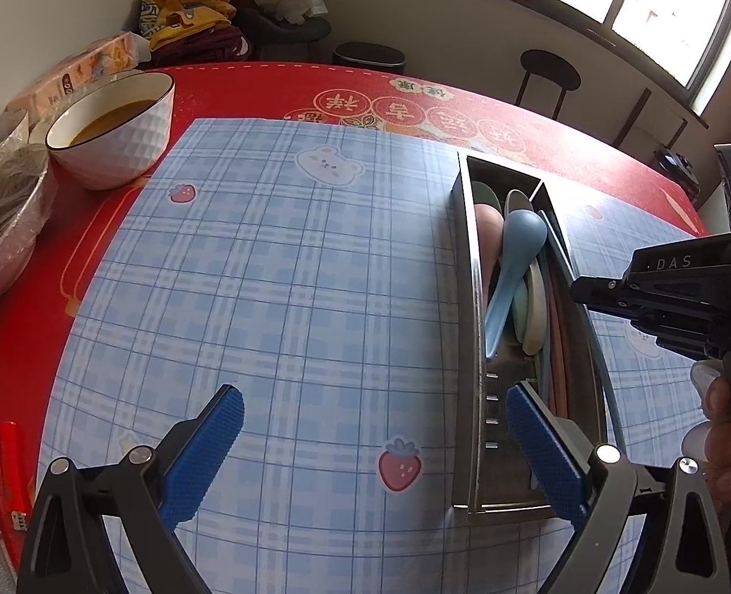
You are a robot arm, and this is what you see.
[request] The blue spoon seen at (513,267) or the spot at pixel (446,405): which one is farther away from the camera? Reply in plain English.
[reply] For the blue spoon seen at (513,267) versus the spot at pixel (446,405), the deeper object is the blue spoon seen at (513,267).
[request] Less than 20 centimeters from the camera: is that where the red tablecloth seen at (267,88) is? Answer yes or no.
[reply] No
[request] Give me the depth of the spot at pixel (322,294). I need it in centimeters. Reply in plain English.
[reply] The spot at pixel (322,294) appears at a camera distance of 22.2 centimeters.
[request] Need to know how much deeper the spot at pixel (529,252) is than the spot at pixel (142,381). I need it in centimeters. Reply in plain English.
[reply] From the viewpoint, the spot at pixel (529,252) is farther than the spot at pixel (142,381) by approximately 5.5 centimeters.
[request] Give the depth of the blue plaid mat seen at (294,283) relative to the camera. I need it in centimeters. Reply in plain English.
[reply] The estimated depth of the blue plaid mat seen at (294,283) from the camera is 22.3 centimeters.
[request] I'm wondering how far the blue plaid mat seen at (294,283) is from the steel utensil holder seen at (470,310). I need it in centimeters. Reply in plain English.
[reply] As the crow flies, the steel utensil holder seen at (470,310) to the blue plaid mat seen at (294,283) is 11.6 centimeters.
